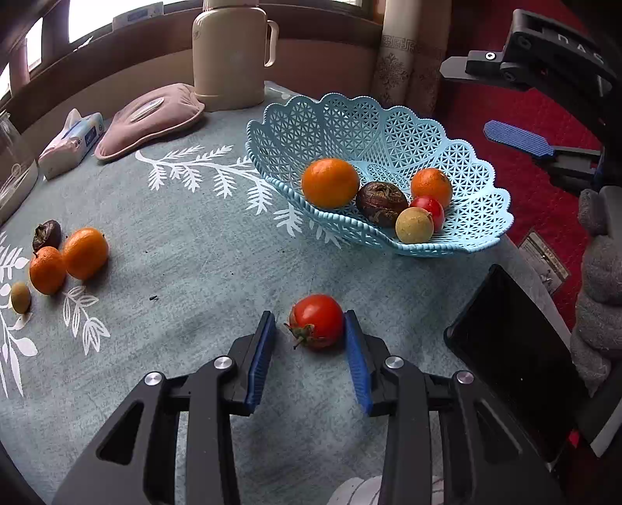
Operator: Which of these two is further from the camera: the dark brown fruit at (x=381, y=203), the red tomato at (x=318, y=320)?
Robot: The dark brown fruit
Operator: Which of these two is further from the camera: the light blue lattice basket at (x=392, y=128), the small red fruit at (x=430, y=206)?
Robot: The light blue lattice basket
Operator: Which of these two is further from the camera: the yellow-green fruit at (x=414, y=225), the spot at (x=262, y=134)?
Robot: The spot at (x=262, y=134)
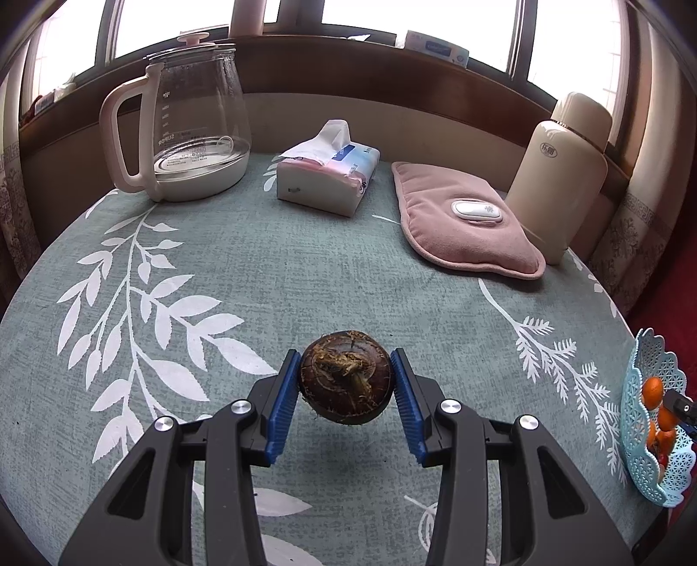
Operator: Which of these two is further from the camera: the spot at (x=154, y=334), the worktop at (x=262, y=270)?
Robot: The worktop at (x=262, y=270)
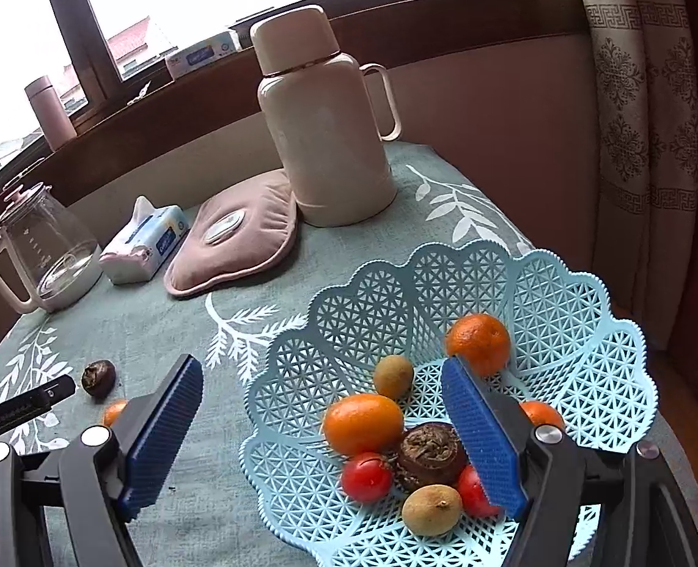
Operator: Which of these two is further from the camera: the light blue lattice basket at (x=586, y=302), the loose chestnut at (x=98, y=378)?
Robot: The loose chestnut
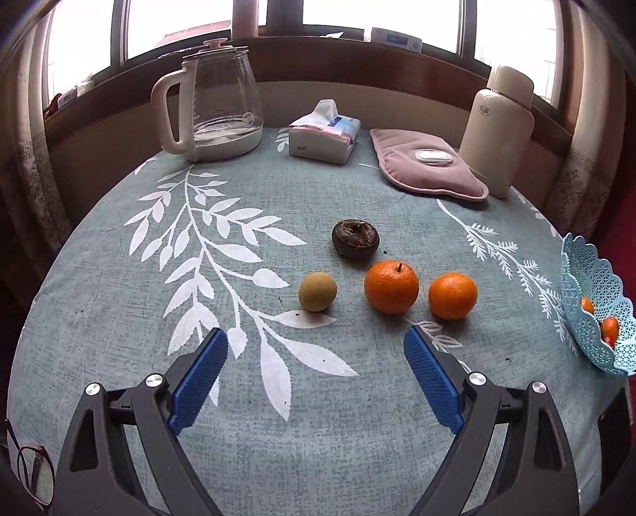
Operator: Which of these two is further from the camera: the spot at (x=515, y=194), the fruit-strewn tablecloth at (x=119, y=317)?
Robot: The spot at (x=515, y=194)
